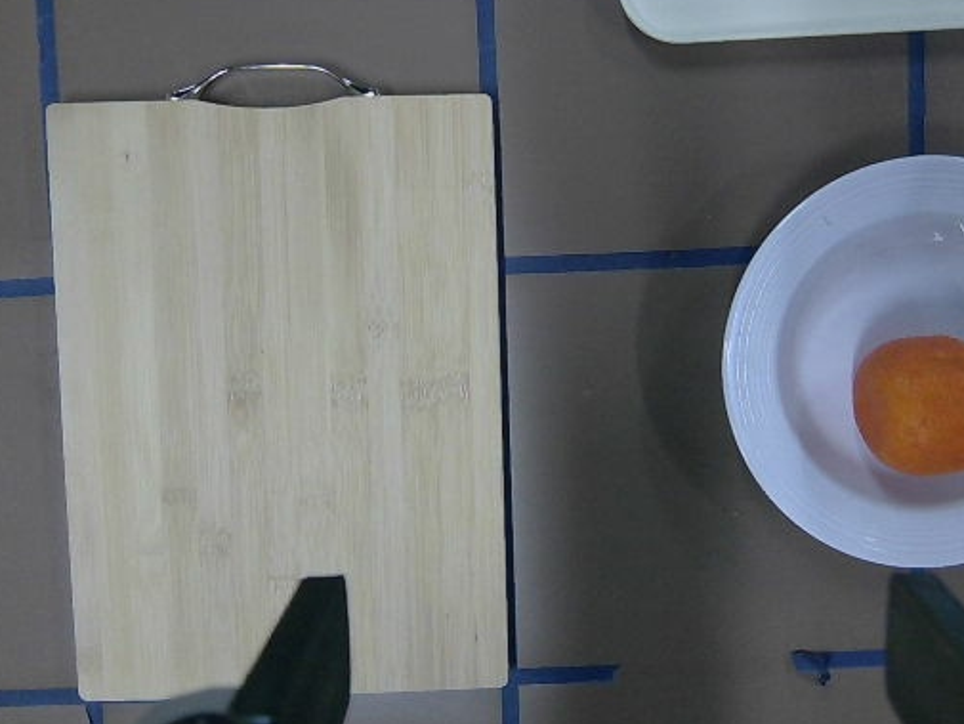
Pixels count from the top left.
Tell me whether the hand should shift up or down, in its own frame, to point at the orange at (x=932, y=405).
down
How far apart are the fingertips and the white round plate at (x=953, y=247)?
around 39.7 cm
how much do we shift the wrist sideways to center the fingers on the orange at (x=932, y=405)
18.2 cm to the right
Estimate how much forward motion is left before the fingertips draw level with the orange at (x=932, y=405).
around 27.6 cm
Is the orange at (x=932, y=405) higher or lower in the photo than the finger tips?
higher
